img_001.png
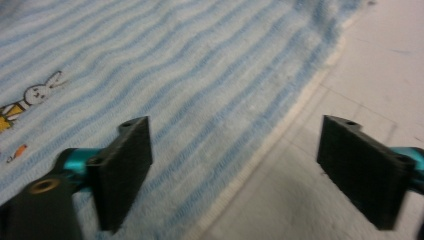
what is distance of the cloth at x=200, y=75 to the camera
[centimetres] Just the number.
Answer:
14
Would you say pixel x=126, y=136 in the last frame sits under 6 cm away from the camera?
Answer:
no
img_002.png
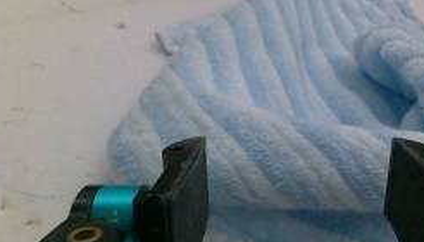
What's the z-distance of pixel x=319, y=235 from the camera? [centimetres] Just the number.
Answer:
14
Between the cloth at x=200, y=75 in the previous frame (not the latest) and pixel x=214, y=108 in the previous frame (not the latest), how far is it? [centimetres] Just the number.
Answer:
3
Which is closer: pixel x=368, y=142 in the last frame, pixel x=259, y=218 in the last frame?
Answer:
pixel x=368, y=142 in the last frame
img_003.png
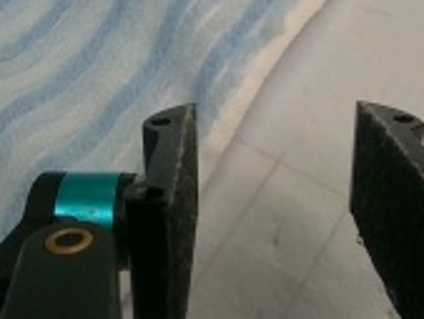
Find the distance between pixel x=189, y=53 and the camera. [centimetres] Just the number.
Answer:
15
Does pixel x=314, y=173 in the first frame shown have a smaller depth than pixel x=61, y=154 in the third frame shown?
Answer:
yes
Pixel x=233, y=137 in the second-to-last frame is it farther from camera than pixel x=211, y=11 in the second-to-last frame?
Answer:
no
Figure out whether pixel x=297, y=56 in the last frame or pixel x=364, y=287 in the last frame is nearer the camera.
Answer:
pixel x=364, y=287 in the last frame
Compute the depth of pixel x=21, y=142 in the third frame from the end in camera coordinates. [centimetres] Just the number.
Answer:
12
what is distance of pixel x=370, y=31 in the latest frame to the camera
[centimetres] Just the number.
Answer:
15
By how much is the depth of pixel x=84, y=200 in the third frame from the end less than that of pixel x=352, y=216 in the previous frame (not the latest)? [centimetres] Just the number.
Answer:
5
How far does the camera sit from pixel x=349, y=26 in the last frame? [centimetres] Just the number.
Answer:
16
